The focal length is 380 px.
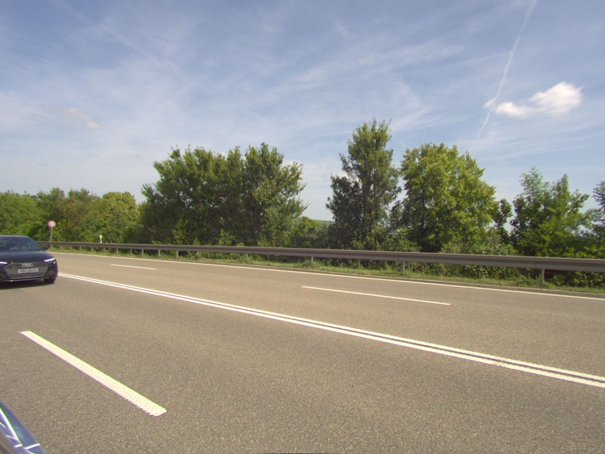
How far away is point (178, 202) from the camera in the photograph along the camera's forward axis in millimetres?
26536

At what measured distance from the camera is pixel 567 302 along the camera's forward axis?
814 centimetres

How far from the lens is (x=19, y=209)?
2005 inches

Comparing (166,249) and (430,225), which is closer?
(430,225)

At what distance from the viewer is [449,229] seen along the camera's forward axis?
1608 centimetres

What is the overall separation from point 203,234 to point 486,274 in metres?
17.5

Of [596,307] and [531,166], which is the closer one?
[596,307]

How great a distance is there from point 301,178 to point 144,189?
1155cm

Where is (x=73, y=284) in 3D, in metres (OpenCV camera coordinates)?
(-6.87, 1.66, 11.26)

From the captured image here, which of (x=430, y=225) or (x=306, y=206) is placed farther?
(x=306, y=206)

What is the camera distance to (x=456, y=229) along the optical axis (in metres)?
16.8

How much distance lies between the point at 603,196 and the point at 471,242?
5.31 m

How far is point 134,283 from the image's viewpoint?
37.5 ft

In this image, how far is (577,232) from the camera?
39.4ft

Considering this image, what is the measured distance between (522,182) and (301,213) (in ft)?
41.0

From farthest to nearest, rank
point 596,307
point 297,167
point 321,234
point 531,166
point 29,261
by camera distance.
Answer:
point 297,167
point 321,234
point 531,166
point 29,261
point 596,307

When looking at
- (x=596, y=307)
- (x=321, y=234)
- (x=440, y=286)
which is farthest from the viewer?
(x=321, y=234)

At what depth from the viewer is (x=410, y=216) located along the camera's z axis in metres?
16.9

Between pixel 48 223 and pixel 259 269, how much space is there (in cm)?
3561

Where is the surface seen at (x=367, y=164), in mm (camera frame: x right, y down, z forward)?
(3031, -2820, 17540)

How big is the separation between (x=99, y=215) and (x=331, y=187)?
3109cm

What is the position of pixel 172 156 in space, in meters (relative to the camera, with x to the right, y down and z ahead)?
(-8.62, -4.55, 24.99)

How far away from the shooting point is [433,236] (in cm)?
1552
